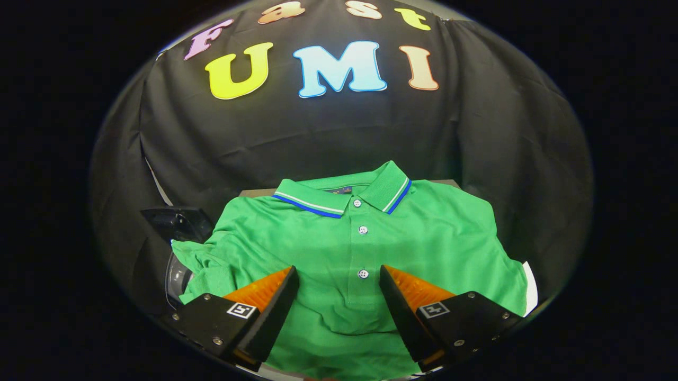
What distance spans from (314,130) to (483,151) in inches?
30.00

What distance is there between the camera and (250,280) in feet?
0.437

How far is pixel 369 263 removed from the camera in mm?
154

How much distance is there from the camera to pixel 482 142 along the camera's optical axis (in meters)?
0.557

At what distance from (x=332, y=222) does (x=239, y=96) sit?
0.729 metres

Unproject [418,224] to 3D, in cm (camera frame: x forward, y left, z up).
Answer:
(18.9, -8.8, -3.6)

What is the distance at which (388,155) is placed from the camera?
740 mm

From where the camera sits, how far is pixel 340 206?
8.83 inches

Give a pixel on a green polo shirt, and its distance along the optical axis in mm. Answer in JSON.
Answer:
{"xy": [413, 238], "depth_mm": 173}

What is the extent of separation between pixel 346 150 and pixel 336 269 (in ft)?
2.117

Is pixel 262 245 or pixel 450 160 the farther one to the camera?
pixel 450 160

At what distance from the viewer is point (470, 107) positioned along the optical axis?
0.531 meters

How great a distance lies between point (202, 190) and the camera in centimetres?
66.1

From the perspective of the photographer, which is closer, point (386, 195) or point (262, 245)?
point (262, 245)

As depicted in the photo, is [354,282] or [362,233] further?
[362,233]

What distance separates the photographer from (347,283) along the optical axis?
140 millimetres

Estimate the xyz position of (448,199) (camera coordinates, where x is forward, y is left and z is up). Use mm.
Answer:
(223, -156, -3)

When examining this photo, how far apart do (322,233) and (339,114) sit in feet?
1.989
